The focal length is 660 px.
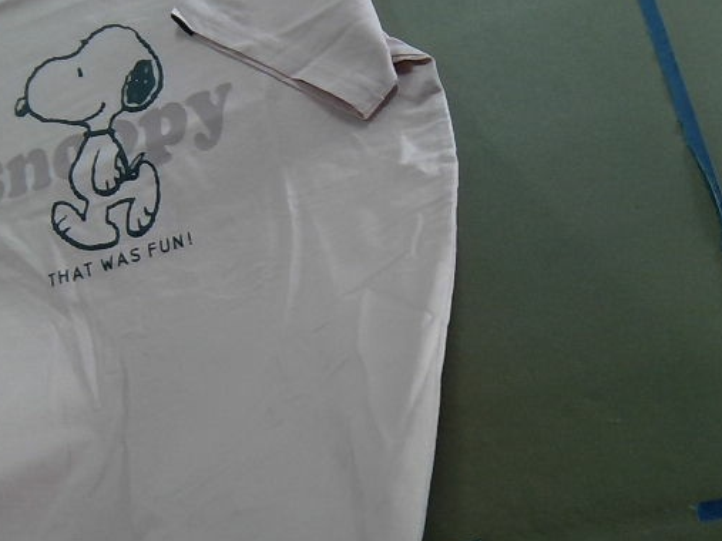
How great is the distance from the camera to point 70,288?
45.6cm

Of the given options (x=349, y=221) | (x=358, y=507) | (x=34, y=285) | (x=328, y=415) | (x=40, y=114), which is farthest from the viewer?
(x=40, y=114)

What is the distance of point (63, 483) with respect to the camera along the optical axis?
421 mm

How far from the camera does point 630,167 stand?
0.405 m

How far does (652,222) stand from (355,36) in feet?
0.756

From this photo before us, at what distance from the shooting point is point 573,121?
1.371 feet

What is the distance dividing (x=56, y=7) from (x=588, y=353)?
466mm

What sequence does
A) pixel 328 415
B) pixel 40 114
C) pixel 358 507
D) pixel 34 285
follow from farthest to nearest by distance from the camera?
pixel 40 114 → pixel 34 285 → pixel 328 415 → pixel 358 507

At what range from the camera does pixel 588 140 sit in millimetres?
414

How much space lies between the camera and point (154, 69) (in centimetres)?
48.2

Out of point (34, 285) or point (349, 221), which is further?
point (34, 285)

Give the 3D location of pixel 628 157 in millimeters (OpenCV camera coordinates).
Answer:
(163, -69, 407)

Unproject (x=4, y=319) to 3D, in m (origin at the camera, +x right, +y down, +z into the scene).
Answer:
(-0.252, 0.035, 0.460)

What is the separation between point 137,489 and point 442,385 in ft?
0.663

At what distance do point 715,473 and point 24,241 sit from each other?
469 millimetres

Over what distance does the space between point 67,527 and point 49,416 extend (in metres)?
0.073

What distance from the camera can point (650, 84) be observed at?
414 mm

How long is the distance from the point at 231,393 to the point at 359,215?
0.141 meters

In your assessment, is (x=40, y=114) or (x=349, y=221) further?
(x=40, y=114)

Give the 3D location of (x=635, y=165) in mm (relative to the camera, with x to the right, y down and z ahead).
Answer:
(167, -64, 405)

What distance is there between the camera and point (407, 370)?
388mm

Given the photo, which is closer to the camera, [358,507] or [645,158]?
[358,507]

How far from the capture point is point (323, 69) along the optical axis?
457mm
